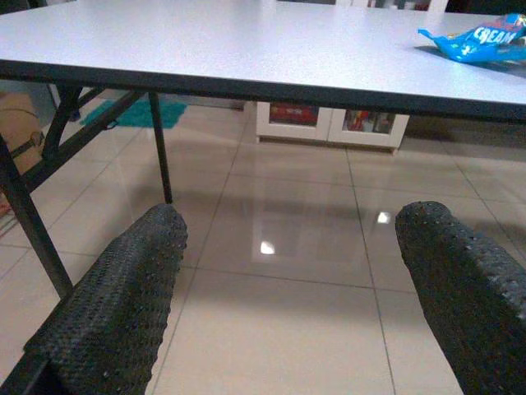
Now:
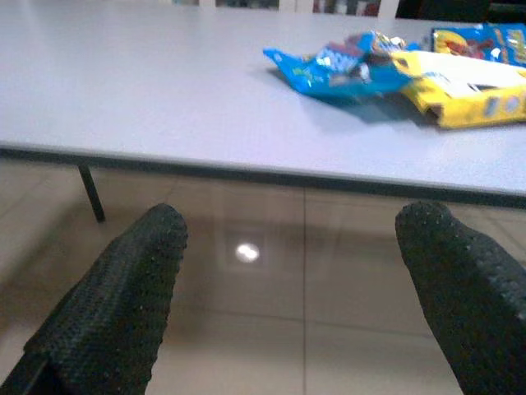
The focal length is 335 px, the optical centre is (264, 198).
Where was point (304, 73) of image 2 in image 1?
[461, 46]
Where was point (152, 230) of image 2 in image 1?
on the gripper
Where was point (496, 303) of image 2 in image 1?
on the gripper
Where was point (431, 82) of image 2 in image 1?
out of view
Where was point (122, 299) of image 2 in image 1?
on the gripper
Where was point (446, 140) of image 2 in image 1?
out of view
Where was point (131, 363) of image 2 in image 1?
on the gripper
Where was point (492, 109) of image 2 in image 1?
out of view
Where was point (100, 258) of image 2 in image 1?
on the gripper
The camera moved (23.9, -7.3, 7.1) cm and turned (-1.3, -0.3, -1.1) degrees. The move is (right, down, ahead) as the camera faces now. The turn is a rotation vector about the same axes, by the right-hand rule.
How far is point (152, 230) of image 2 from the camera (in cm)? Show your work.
Same point in image 1: it moves with the camera, so can't triangulate
Depth by eye ≈ 8.2 cm
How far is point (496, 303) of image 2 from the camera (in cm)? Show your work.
Same point in image 1: it moves with the camera, so can't triangulate
Depth by eye ≈ 6.1 cm
